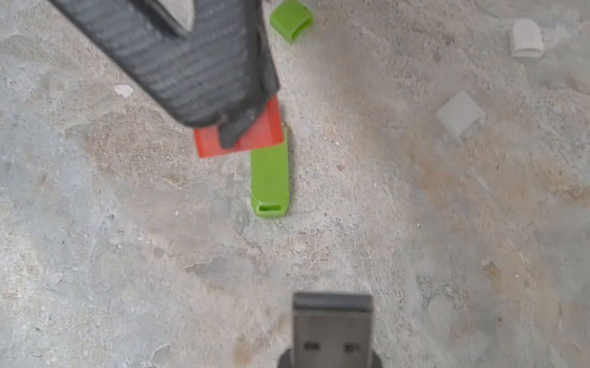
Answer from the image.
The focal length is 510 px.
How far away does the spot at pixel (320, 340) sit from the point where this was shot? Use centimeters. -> 8.2 cm
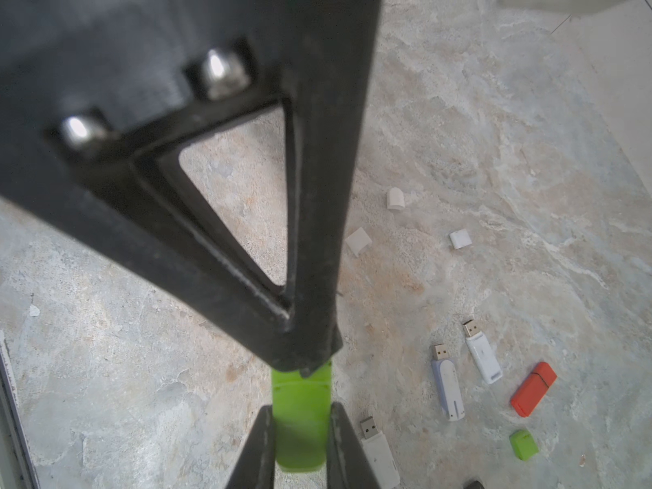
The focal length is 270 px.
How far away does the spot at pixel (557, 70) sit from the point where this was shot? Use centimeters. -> 42.6 cm
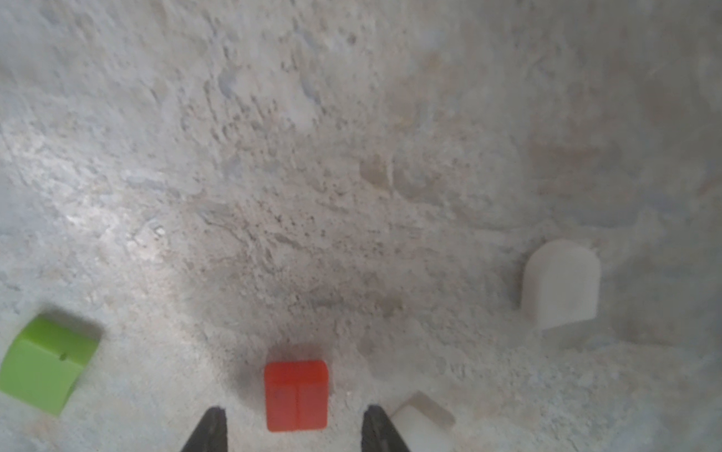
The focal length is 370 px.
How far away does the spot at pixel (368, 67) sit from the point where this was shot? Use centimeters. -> 8.1 cm
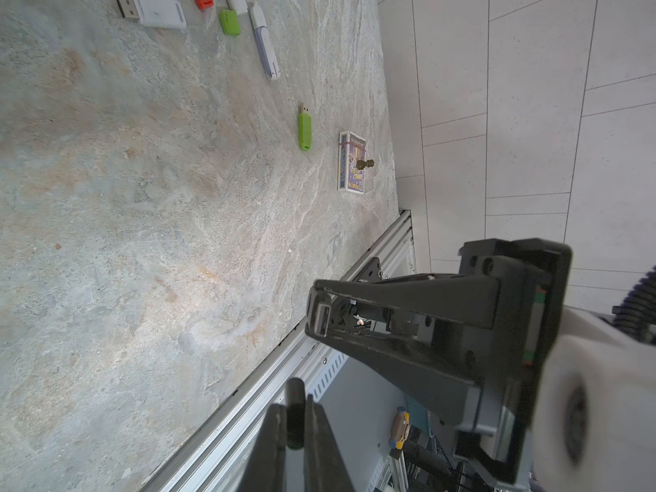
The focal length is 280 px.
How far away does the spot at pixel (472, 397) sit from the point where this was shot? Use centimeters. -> 11.6 cm
